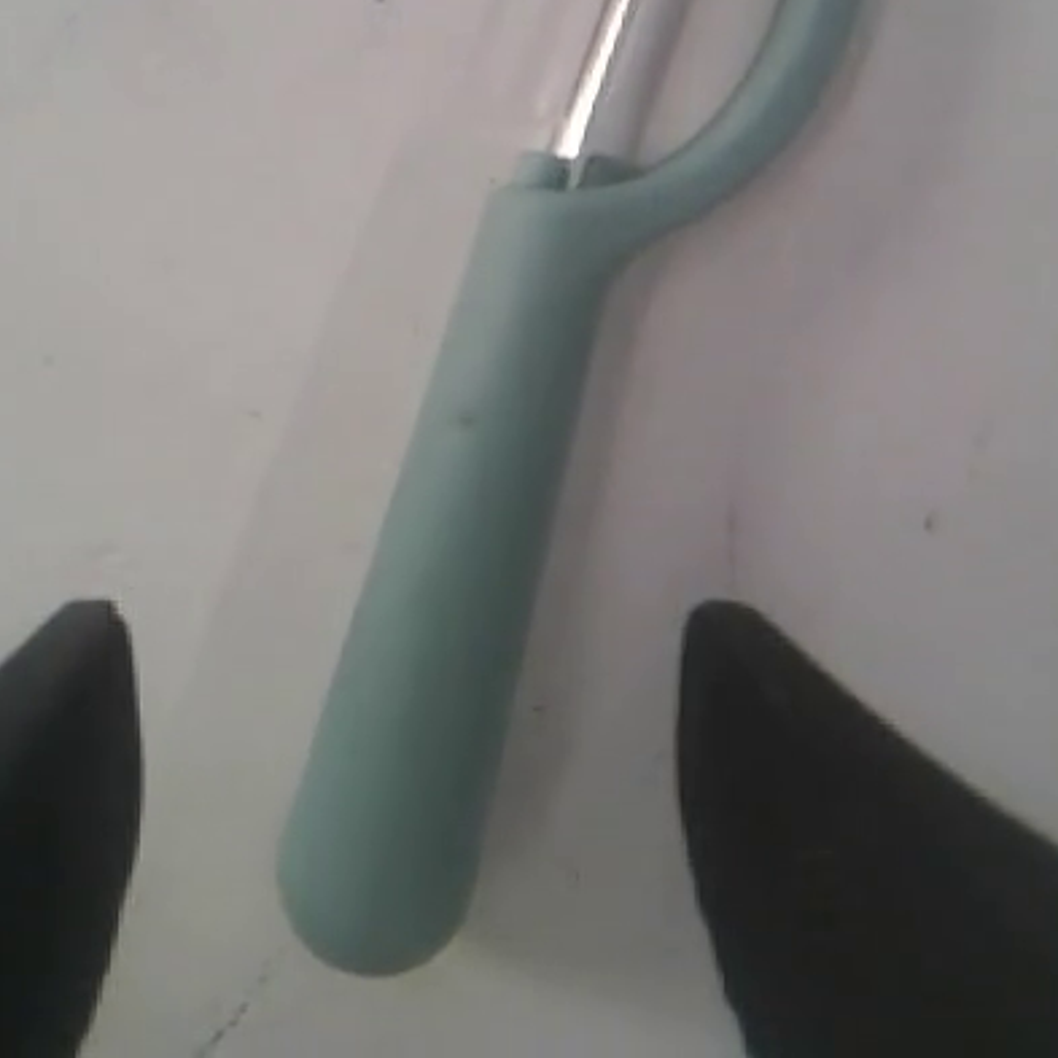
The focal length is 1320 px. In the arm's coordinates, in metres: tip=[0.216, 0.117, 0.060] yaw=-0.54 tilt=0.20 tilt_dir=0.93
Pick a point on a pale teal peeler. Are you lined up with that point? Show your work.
Pale teal peeler: pixel (485, 499)
Where the gripper would land: (380, 569)
Offset right in the image ≈ 0.012 m
Offset up in the image ≈ 0.009 m
Image right, in the arm's axes = (cos(yaw), sin(yaw)) = (cos(-0.54), sin(-0.54)) = (0.858, -0.514)
Image up, in the arm's axes = (-sin(yaw), cos(yaw)) = (0.514, 0.858)
Move = offset right × image right + offset up × image up = 0.012 × (0.858, -0.514) + 0.009 × (0.514, 0.858) = (0.015, 0.002) m
Goal = tip + move = (0.216, 0.117) + (0.015, 0.002) = (0.231, 0.119) m
Distance to move = √(0.015² + 0.002²) = 0.015 m
Lined up (within 0.02 m)? 0.015 < 0.02, so yes
